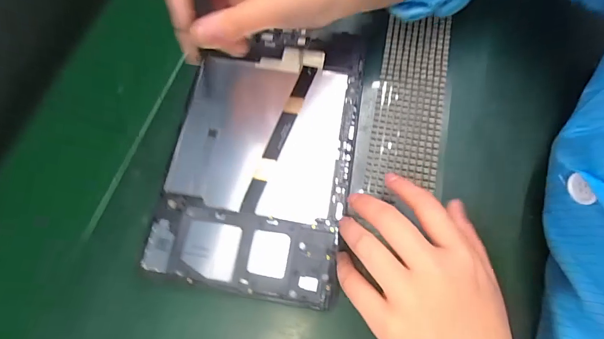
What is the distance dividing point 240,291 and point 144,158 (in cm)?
14.7

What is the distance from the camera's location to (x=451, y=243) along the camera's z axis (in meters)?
0.221

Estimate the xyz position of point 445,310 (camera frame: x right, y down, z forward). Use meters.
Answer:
(0.081, 0.080, 0.207)

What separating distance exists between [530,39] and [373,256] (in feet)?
1.004

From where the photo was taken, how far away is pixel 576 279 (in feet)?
0.697

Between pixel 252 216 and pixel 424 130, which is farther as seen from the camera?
pixel 424 130

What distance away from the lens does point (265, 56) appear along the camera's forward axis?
32.9cm

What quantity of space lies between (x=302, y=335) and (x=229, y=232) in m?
0.094

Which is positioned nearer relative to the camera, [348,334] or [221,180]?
[348,334]

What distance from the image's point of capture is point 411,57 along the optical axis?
0.335 metres

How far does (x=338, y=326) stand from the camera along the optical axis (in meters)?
0.267

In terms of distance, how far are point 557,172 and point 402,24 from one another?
17.5cm

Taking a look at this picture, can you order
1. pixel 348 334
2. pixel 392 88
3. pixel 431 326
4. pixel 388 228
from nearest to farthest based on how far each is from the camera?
pixel 431 326 < pixel 388 228 < pixel 348 334 < pixel 392 88

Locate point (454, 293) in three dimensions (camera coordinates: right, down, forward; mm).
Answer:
(88, 71, 210)

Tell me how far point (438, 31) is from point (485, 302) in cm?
24.2

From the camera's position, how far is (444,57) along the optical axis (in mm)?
340

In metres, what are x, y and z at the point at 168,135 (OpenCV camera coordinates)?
(-0.118, -0.030, 0.321)

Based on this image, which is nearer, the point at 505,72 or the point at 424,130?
the point at 424,130

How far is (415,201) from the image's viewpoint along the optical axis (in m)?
0.241

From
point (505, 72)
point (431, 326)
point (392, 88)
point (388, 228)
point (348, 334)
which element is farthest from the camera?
point (505, 72)

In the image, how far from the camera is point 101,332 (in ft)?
0.904

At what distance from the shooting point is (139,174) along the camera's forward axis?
31.7cm

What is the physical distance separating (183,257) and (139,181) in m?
0.084
